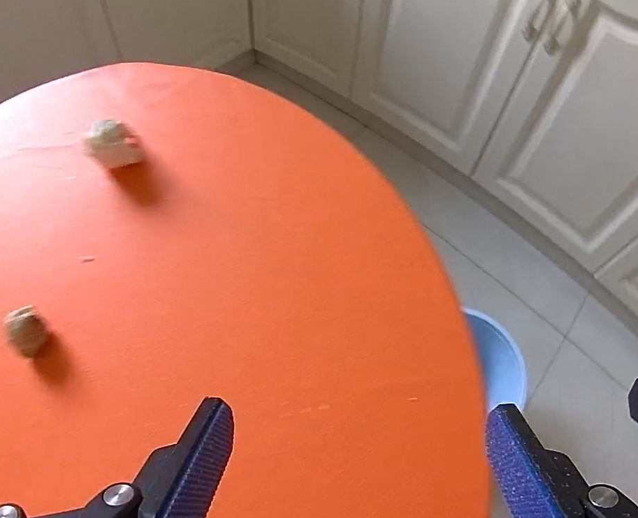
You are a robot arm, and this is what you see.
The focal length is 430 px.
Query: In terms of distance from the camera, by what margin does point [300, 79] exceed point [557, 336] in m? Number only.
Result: 0.330
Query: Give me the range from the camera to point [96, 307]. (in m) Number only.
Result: 0.235
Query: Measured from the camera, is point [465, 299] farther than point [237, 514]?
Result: yes
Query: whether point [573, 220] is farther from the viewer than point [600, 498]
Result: yes
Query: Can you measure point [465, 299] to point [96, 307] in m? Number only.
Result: 0.923
